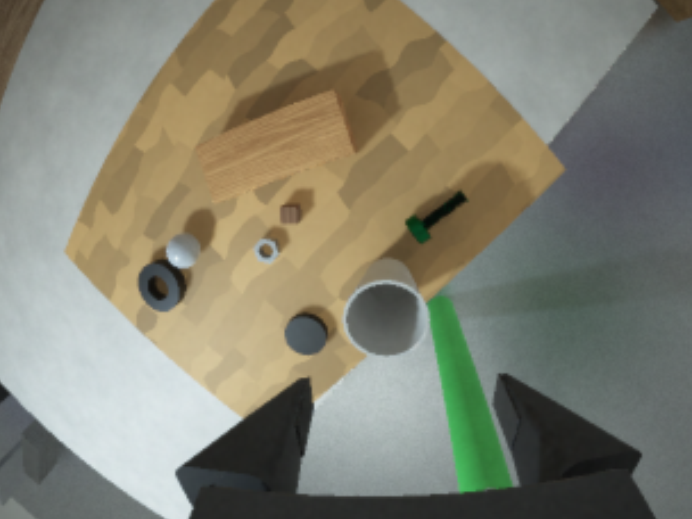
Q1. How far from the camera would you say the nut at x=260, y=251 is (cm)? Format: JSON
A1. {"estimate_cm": 41.4}

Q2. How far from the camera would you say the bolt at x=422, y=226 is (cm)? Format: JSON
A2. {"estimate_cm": 36.4}

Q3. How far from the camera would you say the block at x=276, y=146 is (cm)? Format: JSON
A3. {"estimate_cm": 34.3}

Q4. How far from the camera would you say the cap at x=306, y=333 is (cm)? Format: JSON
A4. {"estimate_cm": 43.0}

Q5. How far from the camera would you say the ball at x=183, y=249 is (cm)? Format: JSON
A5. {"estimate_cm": 39.4}

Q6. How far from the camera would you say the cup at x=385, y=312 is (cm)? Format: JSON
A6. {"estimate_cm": 39.5}

